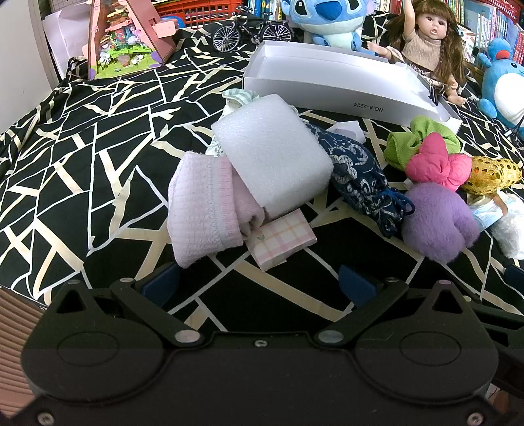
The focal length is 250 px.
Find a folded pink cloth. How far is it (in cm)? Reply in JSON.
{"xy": [203, 206], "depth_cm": 13.2}
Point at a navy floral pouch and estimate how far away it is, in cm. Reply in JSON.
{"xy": [360, 177], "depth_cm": 13.7}
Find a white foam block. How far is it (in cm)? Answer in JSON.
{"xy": [271, 157], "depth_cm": 12.9}
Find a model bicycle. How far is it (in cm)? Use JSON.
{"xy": [252, 28], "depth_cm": 41.7}
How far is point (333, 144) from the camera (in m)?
0.14
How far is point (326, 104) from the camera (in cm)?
26.1
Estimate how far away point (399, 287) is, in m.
0.08
